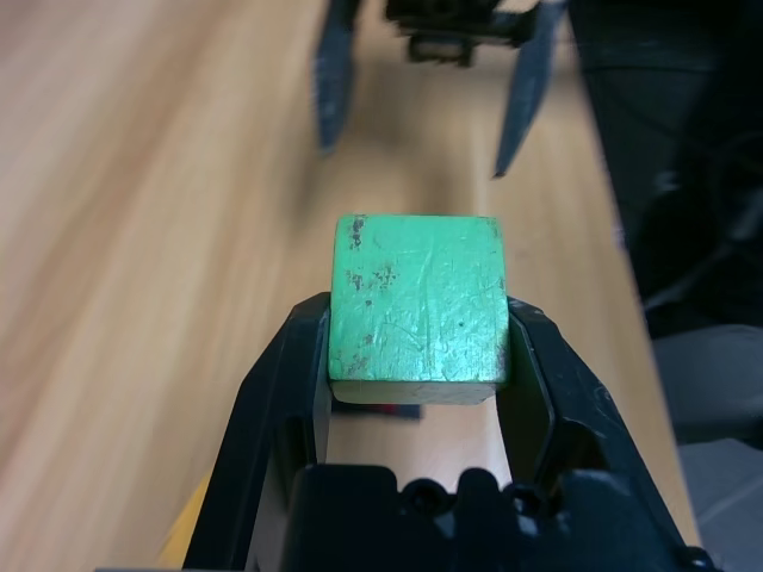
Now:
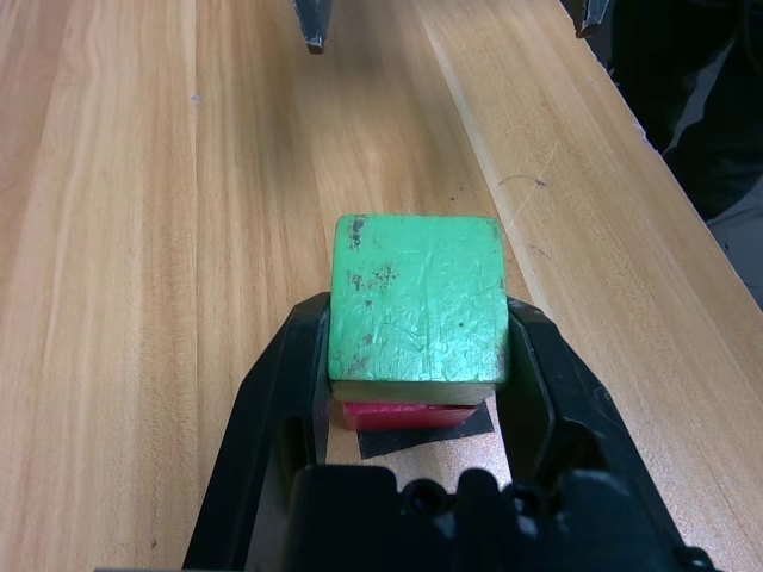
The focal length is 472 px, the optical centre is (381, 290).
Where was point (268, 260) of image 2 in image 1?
[281, 267]
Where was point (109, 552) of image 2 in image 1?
[116, 438]
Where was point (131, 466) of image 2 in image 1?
[146, 387]
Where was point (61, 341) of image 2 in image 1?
[122, 290]
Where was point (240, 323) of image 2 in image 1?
[247, 307]
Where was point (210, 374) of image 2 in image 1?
[216, 338]
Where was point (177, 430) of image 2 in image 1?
[182, 371]
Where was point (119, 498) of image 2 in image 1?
[132, 406]
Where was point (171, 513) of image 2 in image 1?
[163, 424]
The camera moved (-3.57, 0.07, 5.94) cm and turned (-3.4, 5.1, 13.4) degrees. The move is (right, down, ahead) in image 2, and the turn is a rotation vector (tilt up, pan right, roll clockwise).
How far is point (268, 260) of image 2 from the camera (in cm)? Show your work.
Match in image 1: (281, 267)
Lens distortion: small
With the camera's turn undone = (281, 267) rotated by (3.4, -5.1, -13.4) degrees = (230, 268)
Parallax in x = 230 - 268 = -38 px
Pixels from centre = 230 - 381 = -151 px
Depth = (focal length × move right - pixels from centre × move ahead) / parallax = (472 × (-3.57) - (-151) × 5.94) / (-38) = (-1685.04 - (-896.94)) / (-38) = -788.1 / (-38) = 20.7 cm
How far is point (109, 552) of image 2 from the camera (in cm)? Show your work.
Match in image 1: (116, 438)
Lens distortion: small
With the camera's turn undone = (116, 438) rotated by (3.4, -5.1, -13.4) degrees = (105, 478)
Parallax in y = 478 - 552 = -74 px
Pixels from centre = 478 - 290 = 188 px
Depth = (focal length × move down - pixels from centre × move ahead) / parallax = (472 × 0.07 - 188 × 5.94) / (-74) = (33.04 - 1116.72) / (-74) = -1083.68 / (-74) = 14.6 cm
